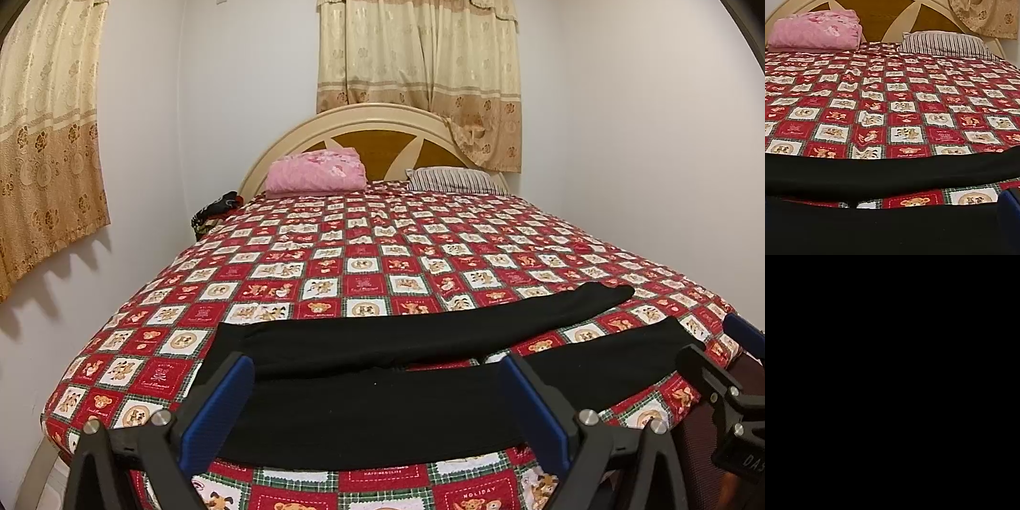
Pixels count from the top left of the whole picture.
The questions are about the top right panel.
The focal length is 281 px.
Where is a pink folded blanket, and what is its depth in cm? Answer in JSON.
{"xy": [816, 32], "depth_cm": 163.2}
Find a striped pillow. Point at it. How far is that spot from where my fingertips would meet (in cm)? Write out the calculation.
Where the fingertips would meet: at (882, 182), depth ≈ 12.9 cm
Striped pillow: at (943, 43), depth ≈ 169.3 cm
Forward = object depth − fingertip depth = 169.3 − 12.9 = 156.4 cm
Right of the fingertips ≈ 39.5 cm
Down from the fingertips ≈ -42.1 cm
Straight-line distance = √(forward² + right² + down²) = √(156.4² + 39.5² + (-42.1)²) = 166.7 cm
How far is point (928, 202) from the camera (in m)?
0.399
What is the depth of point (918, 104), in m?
0.860
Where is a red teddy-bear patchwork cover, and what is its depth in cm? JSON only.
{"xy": [877, 112], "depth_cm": 80.0}
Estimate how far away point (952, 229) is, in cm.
33.2
